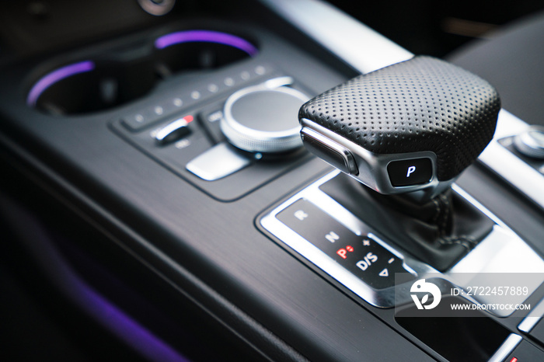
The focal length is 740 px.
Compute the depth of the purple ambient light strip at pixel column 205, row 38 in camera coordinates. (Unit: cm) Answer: 53.5cm
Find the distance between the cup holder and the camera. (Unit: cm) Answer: 49.5cm
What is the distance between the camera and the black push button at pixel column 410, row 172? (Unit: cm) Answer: 33.7cm
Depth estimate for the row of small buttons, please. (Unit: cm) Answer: 44.8cm
